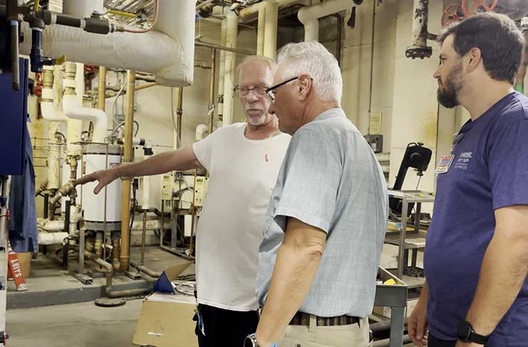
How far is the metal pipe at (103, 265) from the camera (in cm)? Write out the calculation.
Opposite edges: (85, 249), (110, 296)
Real size ≈ 44.4 cm
Apparent size = √((110 − 85)² + (296 − 249)²) = 53 px
Focal length ≈ 470 px
Depth = focal length × real size ÷ apparent size = 470 × 44.4 ÷ 53 = 393.7 cm
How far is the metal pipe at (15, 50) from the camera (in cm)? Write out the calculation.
Opposite edges: (14, 19), (15, 90)
Real size ≈ 18.0 cm
Apparent size = √((15 − 14)² + (90 − 19)²) = 71 px
Depth = focal length × real size ÷ apparent size = 470 × 18.0 ÷ 71 = 119.2 cm
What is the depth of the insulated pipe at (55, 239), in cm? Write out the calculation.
Opposite edges: (38, 236), (68, 236)
Real size ≈ 28.6 cm
Apparent size = 68 − 38 = 30 px
Depth = focal length × real size ÷ apparent size = 470 × 28.6 ÷ 30 = 448.1 cm
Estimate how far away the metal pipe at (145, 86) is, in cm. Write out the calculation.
Opposite edges: (134, 89), (155, 83)
Real size ≈ 22.9 cm
Apparent size = √((155 − 134)² + (89 − 83)²) = 22 px
Depth = focal length × real size ÷ apparent size = 470 × 22.9 ÷ 22 = 489.2 cm
